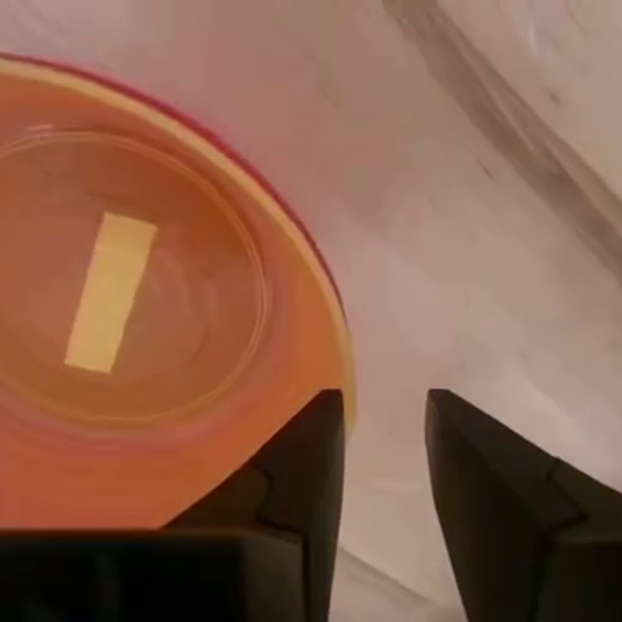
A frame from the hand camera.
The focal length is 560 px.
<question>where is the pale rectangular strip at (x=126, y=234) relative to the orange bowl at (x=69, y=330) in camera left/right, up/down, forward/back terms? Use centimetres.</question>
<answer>2.0 to the right / 2.5 up / 1.1 back</answer>
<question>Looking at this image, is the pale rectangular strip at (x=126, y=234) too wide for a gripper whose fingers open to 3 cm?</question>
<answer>nope</answer>
